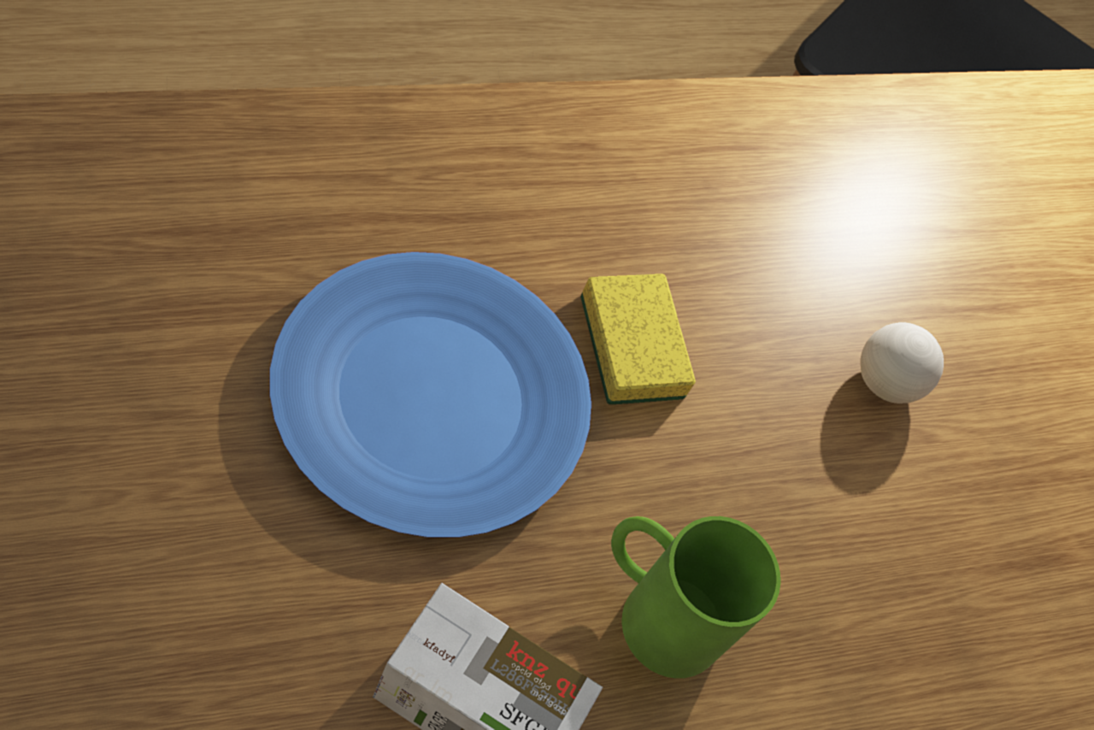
If you stretched a string from the box at (479,674) straight to the plate at (430,394), how long would it be? (in centimeters)
=> Straight line: 25.0 centimetres.
If you stretched a string from the ball at (902,362) straight to the mug at (708,579), how long would it be? (in centimeters)
=> Straight line: 25.0 centimetres.
If you stretched a string from point (114,120) straight to point (465,620), how long would it be? (in centimeters)
=> Straight line: 51.8 centimetres.
If you stretched a string from point (132,383) straight to point (695,516), how long would it be? (in centimeters)
=> Straight line: 43.2 centimetres.
If you stretched a string from point (620,560) straight to point (462,503), how long would it be? (in centimeters)
=> Straight line: 12.2 centimetres.
what is distance of the box at (479,674) to the camera
(in centimeters)
=> I'd estimate 84.5 centimetres.
Hey, which is nearer the camera, point (465,620) or the ball at (902,362)?
=> That would be point (465,620).
